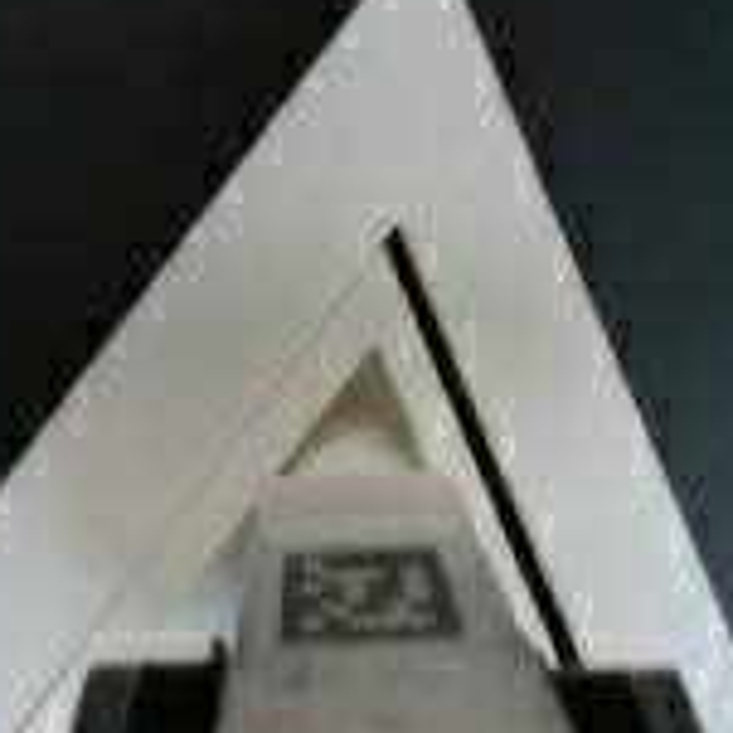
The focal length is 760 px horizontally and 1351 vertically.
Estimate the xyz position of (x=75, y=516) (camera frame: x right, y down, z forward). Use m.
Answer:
(-0.049, 0.014, 0.127)

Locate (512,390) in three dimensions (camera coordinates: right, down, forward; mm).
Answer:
(24, 2, 127)

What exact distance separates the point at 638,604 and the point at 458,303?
0.040 meters

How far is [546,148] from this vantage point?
0.152m

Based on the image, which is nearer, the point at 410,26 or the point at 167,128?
the point at 410,26

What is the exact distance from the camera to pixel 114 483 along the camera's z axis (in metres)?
0.127

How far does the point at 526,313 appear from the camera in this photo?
126 mm

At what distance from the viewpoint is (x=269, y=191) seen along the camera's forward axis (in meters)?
0.124

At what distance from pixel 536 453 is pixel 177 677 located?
0.222 feet

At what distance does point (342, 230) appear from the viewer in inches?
4.91

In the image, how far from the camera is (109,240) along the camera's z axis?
15.1cm

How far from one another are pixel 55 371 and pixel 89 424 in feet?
0.106

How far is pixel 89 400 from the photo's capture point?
0.125 metres

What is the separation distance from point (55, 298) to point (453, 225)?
8.2cm

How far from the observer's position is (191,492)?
127 millimetres

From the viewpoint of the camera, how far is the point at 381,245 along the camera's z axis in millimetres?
125

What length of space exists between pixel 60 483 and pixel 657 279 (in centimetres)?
11.3

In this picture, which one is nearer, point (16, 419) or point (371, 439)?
point (371, 439)

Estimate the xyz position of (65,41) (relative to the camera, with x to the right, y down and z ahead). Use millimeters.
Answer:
(-60, -36, 149)

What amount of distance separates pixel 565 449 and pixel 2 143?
113 mm

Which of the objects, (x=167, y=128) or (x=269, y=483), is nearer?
(x=269, y=483)
